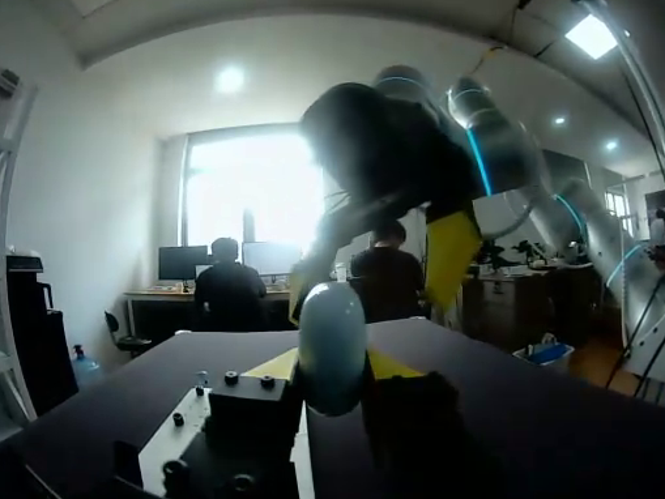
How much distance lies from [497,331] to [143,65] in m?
3.331

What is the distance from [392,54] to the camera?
181.6 centimetres

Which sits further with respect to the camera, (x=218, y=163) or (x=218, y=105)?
(x=218, y=163)

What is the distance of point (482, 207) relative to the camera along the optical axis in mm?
2778

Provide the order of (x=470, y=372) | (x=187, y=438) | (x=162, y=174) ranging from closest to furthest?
1. (x=187, y=438)
2. (x=470, y=372)
3. (x=162, y=174)

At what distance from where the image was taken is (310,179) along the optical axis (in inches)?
110.32

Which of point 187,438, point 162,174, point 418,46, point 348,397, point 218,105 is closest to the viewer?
point 348,397

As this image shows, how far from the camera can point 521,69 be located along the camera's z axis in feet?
5.826

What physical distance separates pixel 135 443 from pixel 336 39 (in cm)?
233.6

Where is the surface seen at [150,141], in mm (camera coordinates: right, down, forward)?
(-1946, -1154, 2316)

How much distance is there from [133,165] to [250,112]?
51.07 inches

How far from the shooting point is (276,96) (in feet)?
7.511

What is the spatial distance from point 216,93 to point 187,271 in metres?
1.671

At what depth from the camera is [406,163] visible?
17.5 centimetres

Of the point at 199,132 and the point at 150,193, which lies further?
the point at 199,132

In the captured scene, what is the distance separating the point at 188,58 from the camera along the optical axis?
1554 millimetres

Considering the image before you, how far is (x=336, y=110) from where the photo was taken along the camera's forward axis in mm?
171

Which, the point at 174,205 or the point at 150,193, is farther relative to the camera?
the point at 174,205

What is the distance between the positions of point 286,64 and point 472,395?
240.5 cm

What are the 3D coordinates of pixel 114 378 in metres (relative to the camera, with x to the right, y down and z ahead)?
(-0.353, 0.209, 0.303)

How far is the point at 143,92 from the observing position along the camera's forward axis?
1.733 metres

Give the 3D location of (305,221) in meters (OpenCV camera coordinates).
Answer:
(-0.277, -0.284, 2.768)

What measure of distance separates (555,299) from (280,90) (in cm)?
288.9
